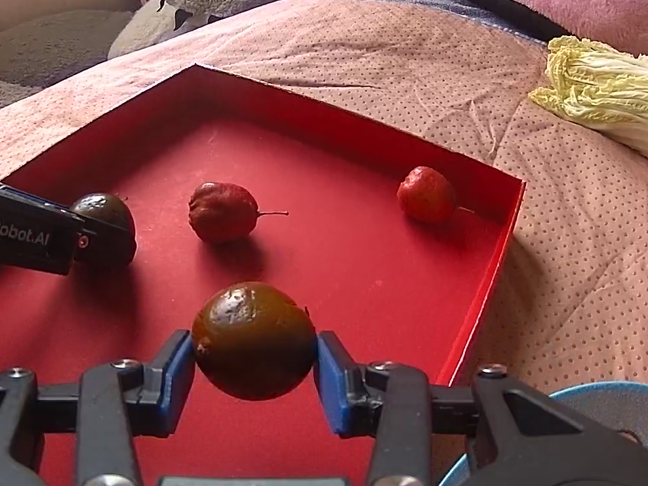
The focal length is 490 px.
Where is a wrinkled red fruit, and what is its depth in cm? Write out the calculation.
Position in the image: (223, 212)
Endpoints: (238, 185), (238, 240)
Span in the image = 240 - 185 = 55 px
Real span: about 2.7 cm
Distance = focal length * real span / span in the image = 490 * 2.7 / 55 = 24.1 cm
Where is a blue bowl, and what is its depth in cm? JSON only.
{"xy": [643, 410], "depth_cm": 15.0}
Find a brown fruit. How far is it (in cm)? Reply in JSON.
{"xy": [254, 342], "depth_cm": 12.9}
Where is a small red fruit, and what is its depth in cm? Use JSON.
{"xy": [426, 194], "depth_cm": 24.9}
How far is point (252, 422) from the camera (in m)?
0.183
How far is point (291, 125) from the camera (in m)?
0.320
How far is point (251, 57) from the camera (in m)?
0.402
